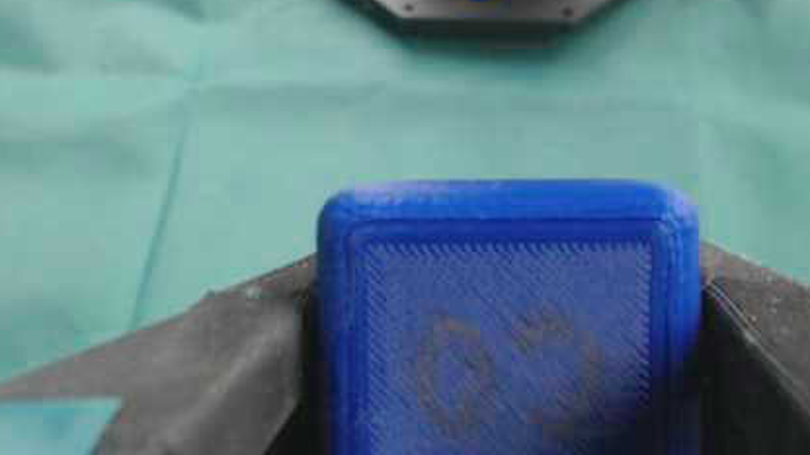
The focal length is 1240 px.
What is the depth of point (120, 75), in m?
0.593
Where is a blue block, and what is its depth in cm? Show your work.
Position in the image: (457, 430)
Opposite edges: (324, 364), (689, 364)
Apparent size = 689 - 324 = 365 px
Physical size ≈ 4.2 cm
Distance from the camera = focal length * physical size / apparent size = 1240 * 4.2 / 365 = 14.3 cm
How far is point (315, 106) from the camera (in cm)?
58.2
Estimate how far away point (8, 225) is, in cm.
53.3
